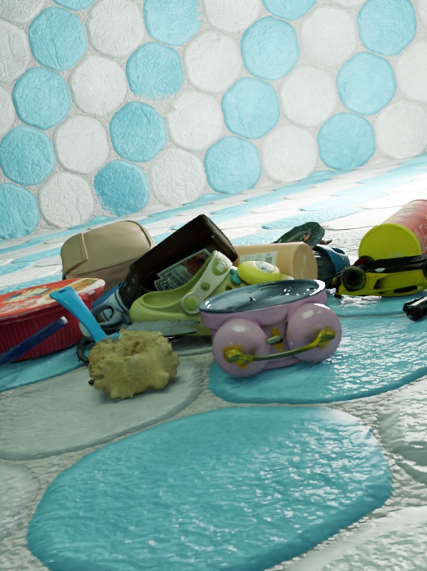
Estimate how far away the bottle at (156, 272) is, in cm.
85.1
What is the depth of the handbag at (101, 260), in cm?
113.4
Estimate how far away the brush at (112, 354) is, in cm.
74.2
